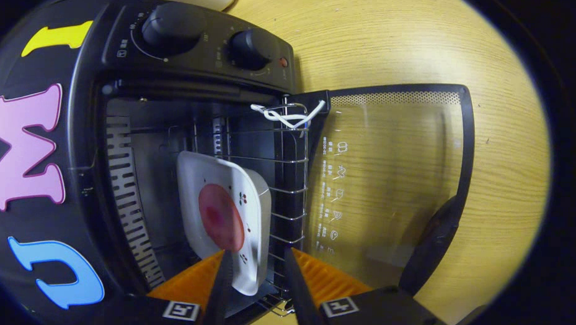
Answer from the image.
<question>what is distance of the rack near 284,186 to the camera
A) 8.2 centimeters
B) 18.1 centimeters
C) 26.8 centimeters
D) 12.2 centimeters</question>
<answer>B) 18.1 centimeters</answer>
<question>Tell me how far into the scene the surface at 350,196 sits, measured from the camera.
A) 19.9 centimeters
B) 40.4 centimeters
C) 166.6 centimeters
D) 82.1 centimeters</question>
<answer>A) 19.9 centimeters</answer>
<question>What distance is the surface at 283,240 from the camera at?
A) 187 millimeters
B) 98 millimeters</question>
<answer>A) 187 millimeters</answer>
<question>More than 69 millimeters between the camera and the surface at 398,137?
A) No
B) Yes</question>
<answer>B) Yes</answer>
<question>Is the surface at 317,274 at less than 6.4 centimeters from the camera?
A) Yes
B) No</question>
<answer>B) No</answer>
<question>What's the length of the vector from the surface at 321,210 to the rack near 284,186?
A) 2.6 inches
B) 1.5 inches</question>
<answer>A) 2.6 inches</answer>
